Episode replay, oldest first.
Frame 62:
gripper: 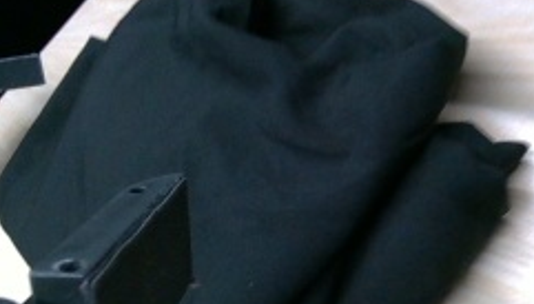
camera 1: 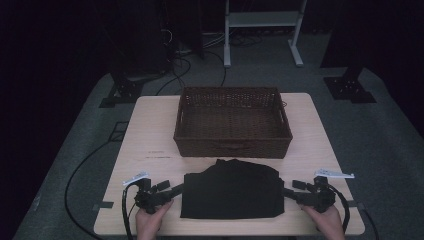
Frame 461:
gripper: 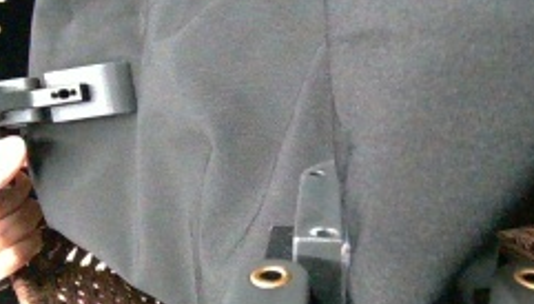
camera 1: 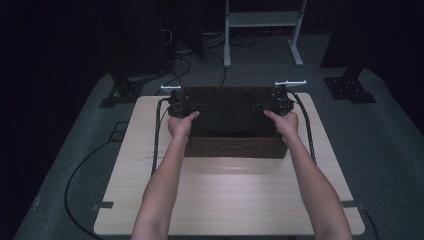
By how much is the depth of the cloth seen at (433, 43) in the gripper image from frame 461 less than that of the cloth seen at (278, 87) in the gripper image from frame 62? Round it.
10 centimeters

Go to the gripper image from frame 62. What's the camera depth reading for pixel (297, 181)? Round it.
15 centimeters

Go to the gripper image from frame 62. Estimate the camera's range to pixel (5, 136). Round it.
48 centimeters

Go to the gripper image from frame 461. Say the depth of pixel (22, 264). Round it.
28 centimeters

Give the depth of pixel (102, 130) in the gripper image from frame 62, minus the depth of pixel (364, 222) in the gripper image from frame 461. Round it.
15 centimeters

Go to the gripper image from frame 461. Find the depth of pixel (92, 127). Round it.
26 centimeters

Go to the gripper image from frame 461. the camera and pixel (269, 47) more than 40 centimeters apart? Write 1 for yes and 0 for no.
0

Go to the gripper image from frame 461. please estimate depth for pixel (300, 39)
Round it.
20 centimeters

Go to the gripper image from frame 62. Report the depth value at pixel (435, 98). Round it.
13 centimeters

